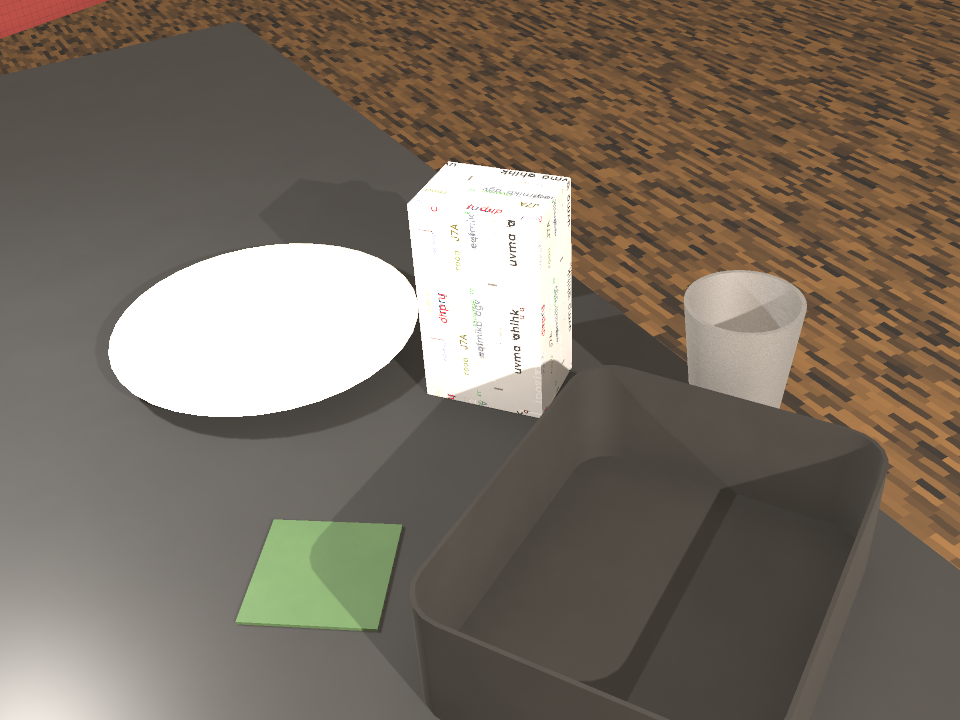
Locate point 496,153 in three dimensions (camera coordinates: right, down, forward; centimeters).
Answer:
(4.2, -52.7, 274.6)

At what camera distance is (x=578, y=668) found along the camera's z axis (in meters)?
0.598

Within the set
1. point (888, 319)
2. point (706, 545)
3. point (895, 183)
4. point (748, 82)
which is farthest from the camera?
point (748, 82)

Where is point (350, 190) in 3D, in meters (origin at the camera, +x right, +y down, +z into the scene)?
(-0.132, -0.173, 1.096)

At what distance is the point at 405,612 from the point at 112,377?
35.4cm

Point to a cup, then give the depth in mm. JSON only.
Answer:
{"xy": [742, 353], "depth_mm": 669}

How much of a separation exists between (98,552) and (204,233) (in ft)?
1.386

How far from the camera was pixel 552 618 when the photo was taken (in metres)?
0.628

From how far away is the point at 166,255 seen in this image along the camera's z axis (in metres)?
1.009

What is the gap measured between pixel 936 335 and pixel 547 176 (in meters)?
1.502

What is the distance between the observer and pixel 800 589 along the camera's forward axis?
0.635 meters

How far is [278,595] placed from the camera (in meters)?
0.656

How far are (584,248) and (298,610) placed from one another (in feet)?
5.798

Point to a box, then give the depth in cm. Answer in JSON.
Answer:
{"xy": [494, 285], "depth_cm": 72.9}

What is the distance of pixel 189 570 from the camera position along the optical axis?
680 mm

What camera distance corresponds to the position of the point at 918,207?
2.398 meters

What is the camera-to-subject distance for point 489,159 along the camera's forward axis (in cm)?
272.0

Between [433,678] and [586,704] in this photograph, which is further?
[433,678]

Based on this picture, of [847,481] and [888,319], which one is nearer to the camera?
[847,481]
